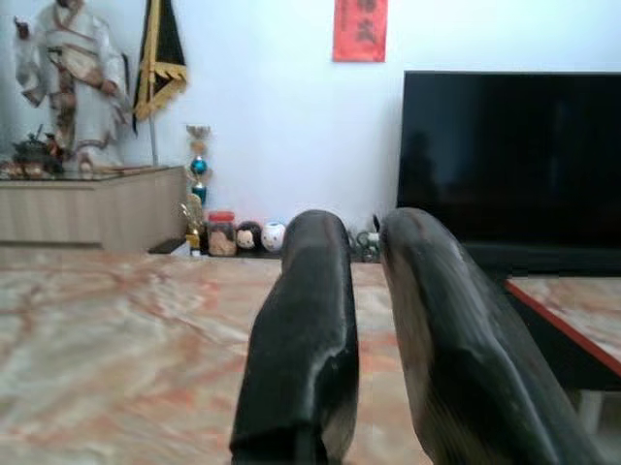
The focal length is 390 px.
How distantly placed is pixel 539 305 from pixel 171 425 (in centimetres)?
64.9

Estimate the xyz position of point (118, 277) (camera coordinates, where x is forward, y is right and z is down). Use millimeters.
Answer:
(823, -407, 102)

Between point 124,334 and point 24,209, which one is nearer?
point 124,334

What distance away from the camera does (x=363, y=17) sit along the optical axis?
1472mm

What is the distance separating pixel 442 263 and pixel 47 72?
1665 mm

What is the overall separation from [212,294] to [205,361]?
22.9cm

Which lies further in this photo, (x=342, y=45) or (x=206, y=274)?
(x=342, y=45)

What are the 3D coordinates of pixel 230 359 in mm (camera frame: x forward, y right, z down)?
(514, -106, 173)

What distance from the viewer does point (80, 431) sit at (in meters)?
0.385

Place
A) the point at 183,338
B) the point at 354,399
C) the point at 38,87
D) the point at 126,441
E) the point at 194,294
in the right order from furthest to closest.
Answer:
1. the point at 38,87
2. the point at 194,294
3. the point at 183,338
4. the point at 126,441
5. the point at 354,399

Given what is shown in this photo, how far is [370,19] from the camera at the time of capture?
147.1 cm

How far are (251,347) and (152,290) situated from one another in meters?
0.751

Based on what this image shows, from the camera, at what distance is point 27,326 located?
59.7 cm

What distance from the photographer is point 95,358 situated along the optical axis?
51.2cm

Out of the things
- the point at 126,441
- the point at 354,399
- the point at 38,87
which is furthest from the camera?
the point at 38,87

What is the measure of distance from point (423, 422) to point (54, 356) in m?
0.592

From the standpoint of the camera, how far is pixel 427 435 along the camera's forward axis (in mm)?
68

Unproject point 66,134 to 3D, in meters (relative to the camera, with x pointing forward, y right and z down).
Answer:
(1.383, -0.874, -0.344)

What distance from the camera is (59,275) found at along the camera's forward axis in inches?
32.63

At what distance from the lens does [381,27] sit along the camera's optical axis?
1.474 metres

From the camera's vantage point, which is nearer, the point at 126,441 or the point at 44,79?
the point at 126,441

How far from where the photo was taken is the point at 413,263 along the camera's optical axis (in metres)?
0.073

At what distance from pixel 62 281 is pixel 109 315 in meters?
0.242
